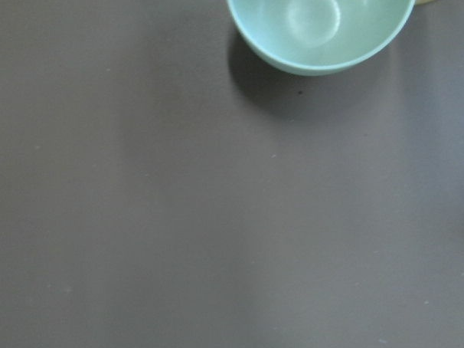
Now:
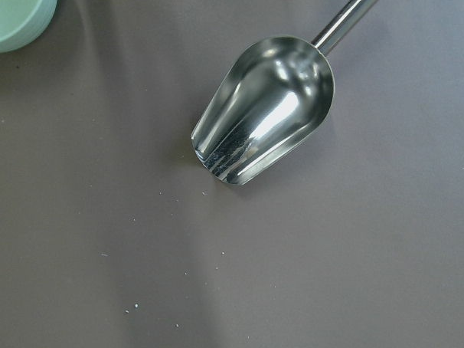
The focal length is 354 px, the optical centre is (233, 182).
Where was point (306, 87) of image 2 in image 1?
out of view
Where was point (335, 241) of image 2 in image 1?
out of view
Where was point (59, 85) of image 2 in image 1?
[350, 121]
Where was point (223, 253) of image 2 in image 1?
out of view
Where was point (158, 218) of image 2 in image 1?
[458, 303]
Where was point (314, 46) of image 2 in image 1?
out of view
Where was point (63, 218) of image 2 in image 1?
[337, 286]
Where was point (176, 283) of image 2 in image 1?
out of view
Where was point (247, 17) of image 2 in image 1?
out of view
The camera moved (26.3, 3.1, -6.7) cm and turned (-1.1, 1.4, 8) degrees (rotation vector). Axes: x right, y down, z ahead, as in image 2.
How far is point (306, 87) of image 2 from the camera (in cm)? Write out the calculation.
Same point in image 1: out of view, so can't triangulate
Depth: about 32.9 cm
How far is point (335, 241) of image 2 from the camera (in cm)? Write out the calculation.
Same point in image 1: out of view, so can't triangulate
Depth: about 35.1 cm
